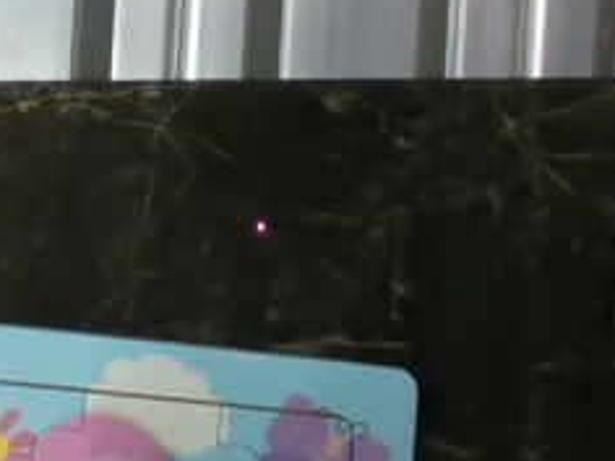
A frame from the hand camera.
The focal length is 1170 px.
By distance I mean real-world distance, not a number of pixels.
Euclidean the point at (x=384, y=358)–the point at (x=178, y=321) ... 0.048 m
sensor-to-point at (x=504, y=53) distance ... 0.280 m
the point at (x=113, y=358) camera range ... 0.263 m
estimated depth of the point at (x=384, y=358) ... 0.273 m
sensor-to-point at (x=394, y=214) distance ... 0.274 m
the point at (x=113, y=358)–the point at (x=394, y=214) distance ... 0.072 m
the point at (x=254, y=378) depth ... 0.266 m
